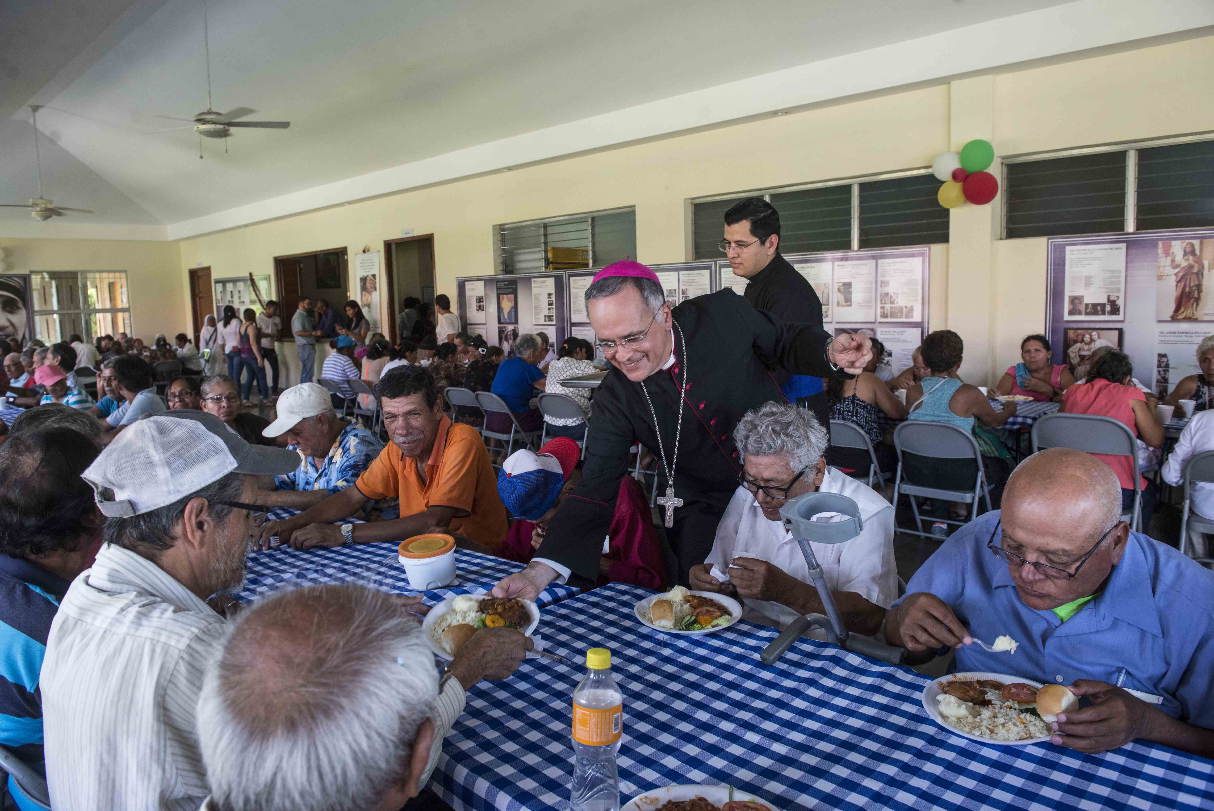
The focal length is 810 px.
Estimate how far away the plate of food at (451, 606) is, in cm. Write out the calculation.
Edge pixels: (422, 628), (540, 615)
True span ~ 23.4 cm
Apparent span = sqrt((540 - 422)**2 + (628 - 615)**2) = 119 px
Depth = focal length * true span / apparent span = 810 * 23.4 / 119 = 159.3 cm
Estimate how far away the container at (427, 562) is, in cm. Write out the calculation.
Edge pixels: (399, 560), (454, 560)
True span ~ 14.1 cm
Apparent span = 454 - 399 = 55 px
Depth = focal length * true span / apparent span = 810 * 14.1 / 55 = 207.7 cm
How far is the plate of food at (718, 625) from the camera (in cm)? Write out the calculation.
Edge pixels: (636, 603), (740, 619)
True span ~ 22.6 cm
Apparent span = sqrt((740 - 636)**2 + (619 - 603)**2) = 105 px
Depth = focal length * true span / apparent span = 810 * 22.6 / 105 = 174.3 cm
